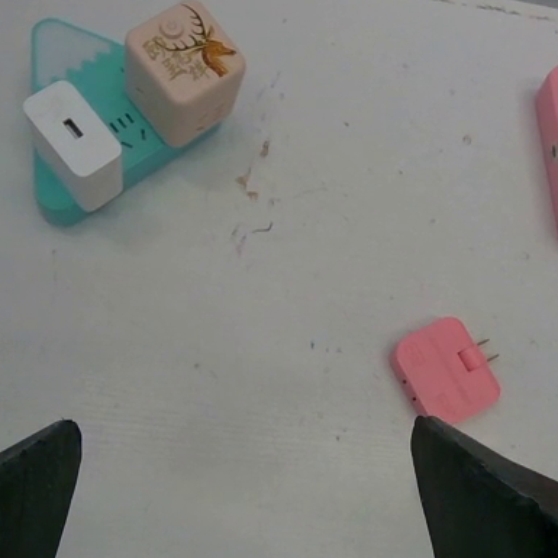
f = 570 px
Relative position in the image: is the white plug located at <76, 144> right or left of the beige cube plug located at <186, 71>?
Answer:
Left
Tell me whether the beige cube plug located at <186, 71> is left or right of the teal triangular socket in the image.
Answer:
Right
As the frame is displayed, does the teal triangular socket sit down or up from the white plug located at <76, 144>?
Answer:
Up
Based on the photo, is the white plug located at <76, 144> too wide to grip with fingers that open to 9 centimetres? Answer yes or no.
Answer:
No
